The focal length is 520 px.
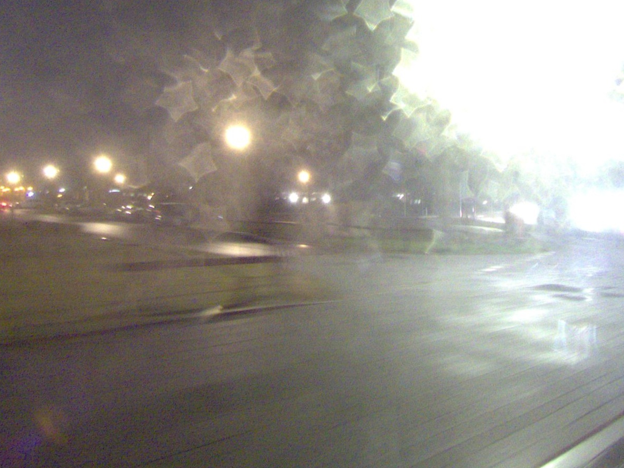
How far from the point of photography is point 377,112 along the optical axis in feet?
150

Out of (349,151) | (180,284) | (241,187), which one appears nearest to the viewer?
(180,284)

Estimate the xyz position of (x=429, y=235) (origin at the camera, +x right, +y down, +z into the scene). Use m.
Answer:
(4.43, 0.04, 19.71)

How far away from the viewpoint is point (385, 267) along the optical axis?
11439 mm

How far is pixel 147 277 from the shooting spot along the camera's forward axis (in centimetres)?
875

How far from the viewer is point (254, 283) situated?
8.43 metres

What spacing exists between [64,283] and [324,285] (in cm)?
409

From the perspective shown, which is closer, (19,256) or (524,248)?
(19,256)

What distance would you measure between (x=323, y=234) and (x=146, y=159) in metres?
48.2

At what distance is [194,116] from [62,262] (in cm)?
3729

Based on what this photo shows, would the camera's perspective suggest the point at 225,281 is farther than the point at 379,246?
No

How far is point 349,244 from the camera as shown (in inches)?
713

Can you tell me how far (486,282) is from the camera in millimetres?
9468

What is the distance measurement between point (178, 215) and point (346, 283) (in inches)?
1031

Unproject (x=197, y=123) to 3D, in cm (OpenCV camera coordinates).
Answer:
(-1117, -1035, 5002)

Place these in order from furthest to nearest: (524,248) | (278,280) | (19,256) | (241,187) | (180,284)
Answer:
(241,187) > (524,248) > (19,256) > (278,280) > (180,284)

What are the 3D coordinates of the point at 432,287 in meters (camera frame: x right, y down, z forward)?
(2.03, 0.86, 8.88)

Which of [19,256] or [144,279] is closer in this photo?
[144,279]

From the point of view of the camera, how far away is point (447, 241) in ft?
58.7

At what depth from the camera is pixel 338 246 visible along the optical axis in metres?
17.5

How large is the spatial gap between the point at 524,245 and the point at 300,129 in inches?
948

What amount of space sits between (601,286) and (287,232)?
15.2 metres

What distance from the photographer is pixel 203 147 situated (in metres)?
49.6
